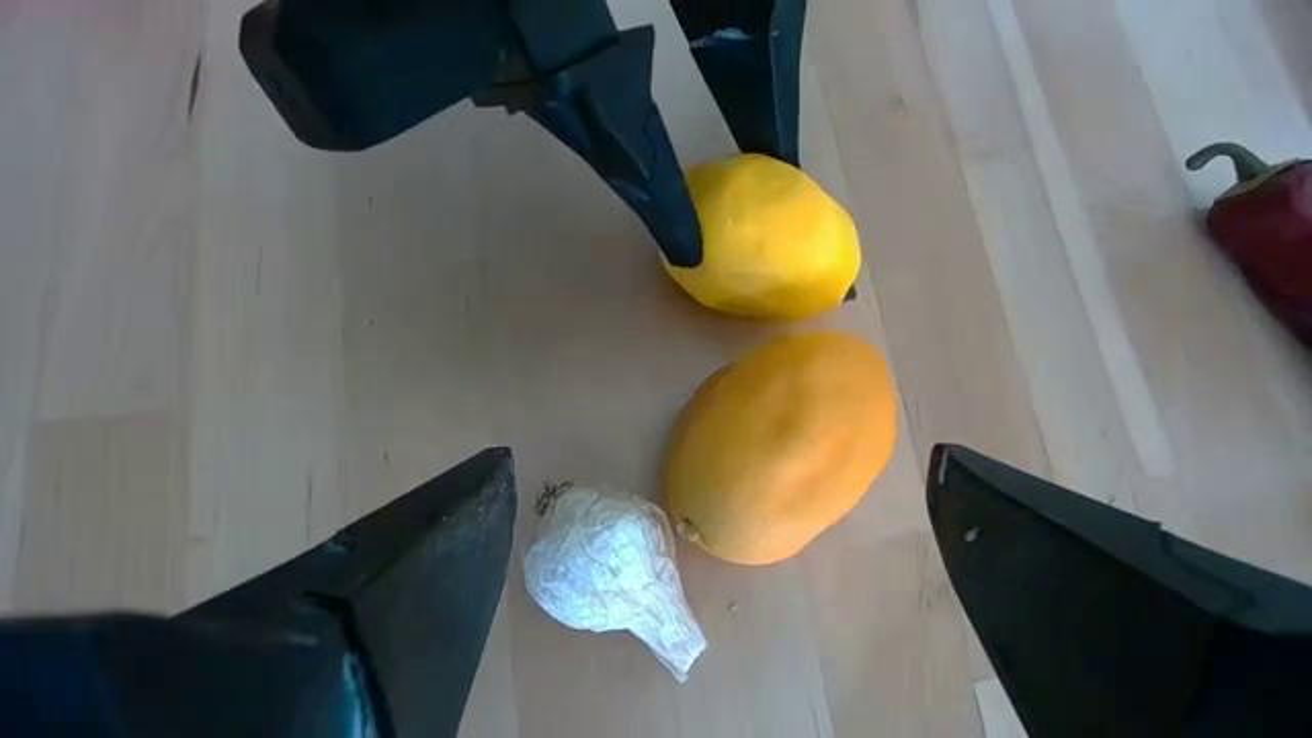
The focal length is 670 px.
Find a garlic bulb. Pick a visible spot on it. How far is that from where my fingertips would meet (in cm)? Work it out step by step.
Where the fingertips would meet: pixel (718, 480), depth ≈ 10.9 cm
Garlic bulb: pixel (611, 575), depth ≈ 17.4 cm
Forward = object depth - fingertip depth = 17.4 - 10.9 = 6.5 cm
Right of the fingertips ≈ -2.1 cm
Down from the fingertips ≈ 3.6 cm
Distance = √(forward² + right² + down²) = √(6.5² + (-2.1)² + 3.6²) = 7.7 cm
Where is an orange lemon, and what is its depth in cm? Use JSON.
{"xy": [782, 445], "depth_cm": 17.2}
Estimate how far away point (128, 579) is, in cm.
19.7
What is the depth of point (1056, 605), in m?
0.076
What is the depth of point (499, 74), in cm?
13.7
